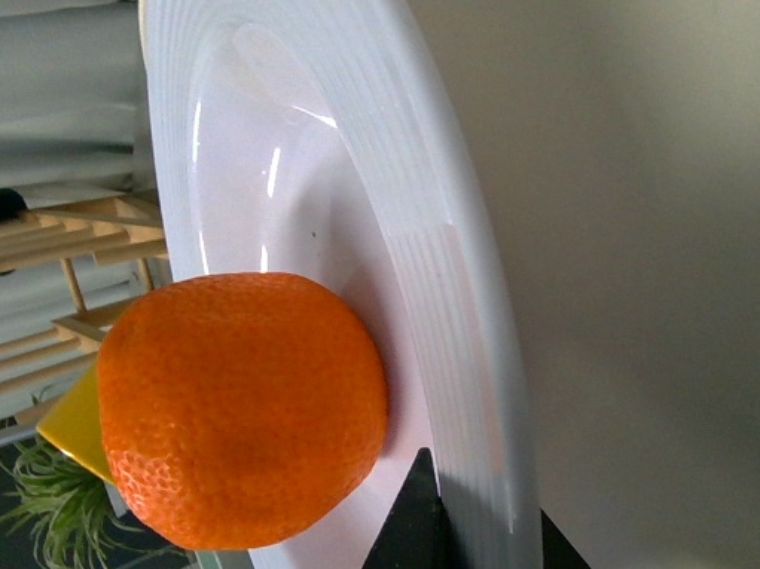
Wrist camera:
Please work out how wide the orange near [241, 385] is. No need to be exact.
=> 0.06 metres
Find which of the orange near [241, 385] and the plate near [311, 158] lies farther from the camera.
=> the plate
